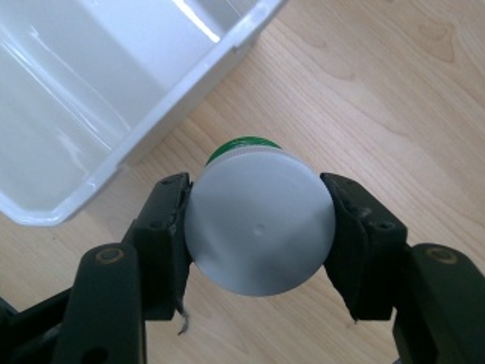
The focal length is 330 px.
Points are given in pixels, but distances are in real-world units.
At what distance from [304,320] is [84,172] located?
227mm

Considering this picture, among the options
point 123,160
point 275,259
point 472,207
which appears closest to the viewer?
point 275,259

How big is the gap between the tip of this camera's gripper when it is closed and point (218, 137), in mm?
160

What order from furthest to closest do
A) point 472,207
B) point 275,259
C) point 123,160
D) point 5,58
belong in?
1. point 472,207
2. point 5,58
3. point 123,160
4. point 275,259

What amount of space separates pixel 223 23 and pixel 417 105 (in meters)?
0.164

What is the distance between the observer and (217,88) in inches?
10.16

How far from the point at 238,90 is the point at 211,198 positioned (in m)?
0.189

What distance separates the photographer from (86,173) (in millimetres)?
263

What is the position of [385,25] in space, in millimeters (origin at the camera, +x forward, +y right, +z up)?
(252, 108, 119)

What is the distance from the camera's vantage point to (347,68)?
0.845ft

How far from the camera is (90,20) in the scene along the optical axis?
24.6cm

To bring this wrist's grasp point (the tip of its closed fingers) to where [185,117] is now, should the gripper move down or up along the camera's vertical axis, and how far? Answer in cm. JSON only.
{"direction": "up", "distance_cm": 5.8}

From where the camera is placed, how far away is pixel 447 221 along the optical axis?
0.920ft

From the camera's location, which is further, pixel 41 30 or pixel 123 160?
pixel 41 30

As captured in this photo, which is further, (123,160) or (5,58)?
(5,58)

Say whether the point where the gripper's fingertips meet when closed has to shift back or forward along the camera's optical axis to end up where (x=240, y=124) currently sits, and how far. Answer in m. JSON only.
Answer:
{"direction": "forward", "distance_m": 0.151}

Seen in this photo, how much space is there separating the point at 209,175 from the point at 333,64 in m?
0.209

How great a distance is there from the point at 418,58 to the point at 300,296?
8.46 inches

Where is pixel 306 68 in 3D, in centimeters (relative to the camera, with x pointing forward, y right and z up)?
(25.7, 4.9, 8.7)

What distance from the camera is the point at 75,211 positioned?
0.147 meters

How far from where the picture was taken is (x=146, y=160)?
267 millimetres

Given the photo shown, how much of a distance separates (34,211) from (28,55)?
0.166 meters

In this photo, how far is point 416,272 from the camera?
0.220 feet

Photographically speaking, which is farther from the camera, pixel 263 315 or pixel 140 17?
pixel 263 315

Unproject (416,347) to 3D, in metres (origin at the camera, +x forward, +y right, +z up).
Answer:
(0.066, 0.034, -0.033)

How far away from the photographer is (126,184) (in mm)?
270

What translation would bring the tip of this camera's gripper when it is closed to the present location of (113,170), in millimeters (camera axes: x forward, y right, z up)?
(28, -60, 11)
